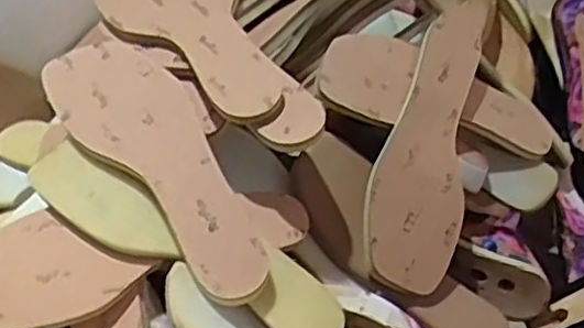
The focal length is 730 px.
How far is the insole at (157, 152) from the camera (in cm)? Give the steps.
Endpoints: (61, 55), (261, 286)
Actual span ≈ 22.5 cm
Span in pixels = sqrt((261 - 61)^2 + (286 - 55)^2) = 306 px
Depth = focal length * actual span / span in pixels = 730 * 22.5 / 306 = 53.7 cm
